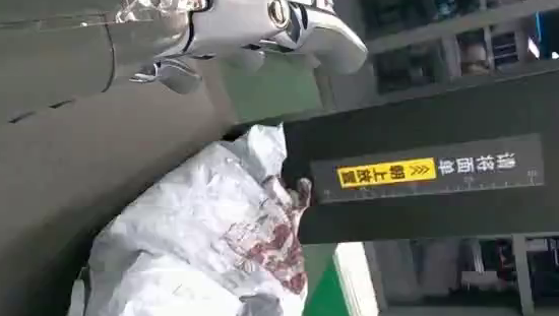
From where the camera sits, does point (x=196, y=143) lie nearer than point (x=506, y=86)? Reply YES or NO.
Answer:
NO
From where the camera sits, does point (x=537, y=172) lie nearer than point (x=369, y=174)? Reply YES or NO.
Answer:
YES
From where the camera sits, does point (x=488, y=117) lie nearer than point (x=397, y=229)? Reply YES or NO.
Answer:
YES
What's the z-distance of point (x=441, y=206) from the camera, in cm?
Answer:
around 44 cm
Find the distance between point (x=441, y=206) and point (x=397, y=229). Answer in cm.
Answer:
around 5 cm
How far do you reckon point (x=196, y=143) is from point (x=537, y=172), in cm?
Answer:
around 32 cm
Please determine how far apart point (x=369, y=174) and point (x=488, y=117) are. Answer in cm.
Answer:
around 12 cm
